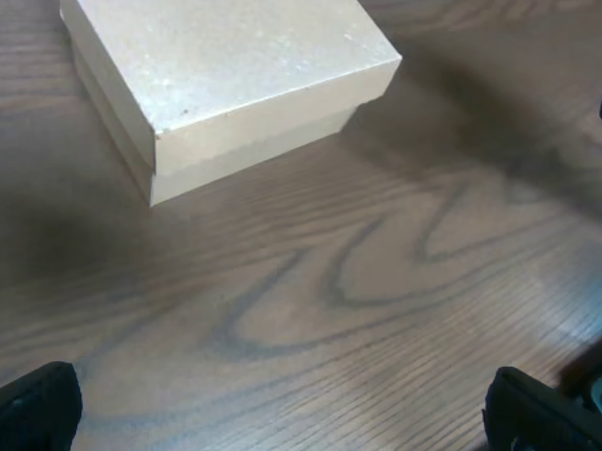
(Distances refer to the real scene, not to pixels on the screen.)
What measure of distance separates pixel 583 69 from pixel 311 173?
0.454 m

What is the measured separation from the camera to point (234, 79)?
268mm

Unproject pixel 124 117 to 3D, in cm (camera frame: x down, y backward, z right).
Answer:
(-6.6, -26.5, -10.8)

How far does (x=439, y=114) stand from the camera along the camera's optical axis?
47.6 centimetres

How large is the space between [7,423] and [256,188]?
11.96 inches

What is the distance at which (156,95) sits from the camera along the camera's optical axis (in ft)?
0.805

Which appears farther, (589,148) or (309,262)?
(589,148)

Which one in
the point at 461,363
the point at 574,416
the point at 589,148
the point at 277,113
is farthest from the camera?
the point at 589,148

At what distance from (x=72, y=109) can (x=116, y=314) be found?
0.167 metres

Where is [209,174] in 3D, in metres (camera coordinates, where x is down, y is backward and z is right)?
(-0.039, -0.338, -0.070)

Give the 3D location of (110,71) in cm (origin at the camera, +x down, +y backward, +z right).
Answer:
(-9.1, -25.5, -11.2)

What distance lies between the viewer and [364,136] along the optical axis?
429mm

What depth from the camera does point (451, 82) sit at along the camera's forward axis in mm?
504

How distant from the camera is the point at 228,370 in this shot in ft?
1.000

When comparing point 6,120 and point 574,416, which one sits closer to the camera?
point 574,416

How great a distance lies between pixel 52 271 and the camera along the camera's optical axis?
289mm

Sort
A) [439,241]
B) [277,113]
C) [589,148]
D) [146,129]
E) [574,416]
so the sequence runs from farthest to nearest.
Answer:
[589,148] → [439,241] → [277,113] → [146,129] → [574,416]

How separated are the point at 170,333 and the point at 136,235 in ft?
0.249

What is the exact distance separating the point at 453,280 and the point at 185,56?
289 mm

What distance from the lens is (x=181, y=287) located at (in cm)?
31.5

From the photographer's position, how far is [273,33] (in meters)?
0.296

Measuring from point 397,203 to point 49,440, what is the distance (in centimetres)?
36.1
